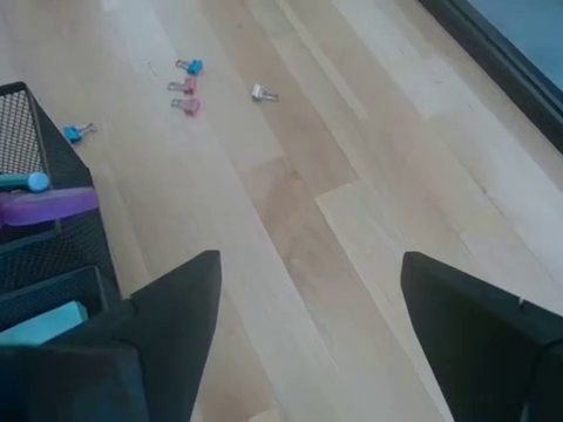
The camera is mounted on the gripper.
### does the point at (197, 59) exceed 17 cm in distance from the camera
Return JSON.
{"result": true}

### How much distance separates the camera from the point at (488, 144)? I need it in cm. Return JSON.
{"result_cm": 35.0}

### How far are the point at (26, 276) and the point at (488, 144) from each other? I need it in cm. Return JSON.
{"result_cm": 37.1}

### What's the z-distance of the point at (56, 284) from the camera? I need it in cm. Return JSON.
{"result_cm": 23.3}

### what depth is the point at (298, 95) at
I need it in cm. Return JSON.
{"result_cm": 36.2}

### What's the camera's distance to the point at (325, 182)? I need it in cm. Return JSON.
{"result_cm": 32.1}

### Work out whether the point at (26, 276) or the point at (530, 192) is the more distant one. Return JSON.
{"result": "point at (530, 192)"}

